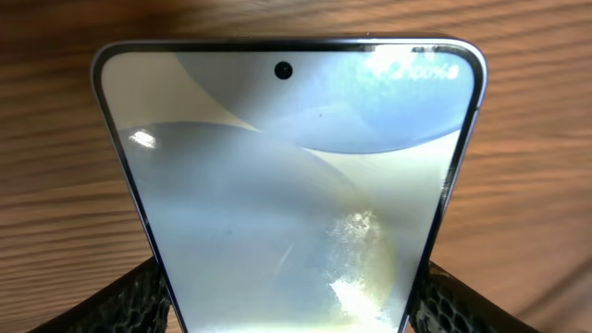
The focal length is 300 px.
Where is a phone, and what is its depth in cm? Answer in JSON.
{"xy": [290, 140], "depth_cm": 6.5}
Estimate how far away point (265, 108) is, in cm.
6.1
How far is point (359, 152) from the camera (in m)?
0.07
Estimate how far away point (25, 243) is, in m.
0.14
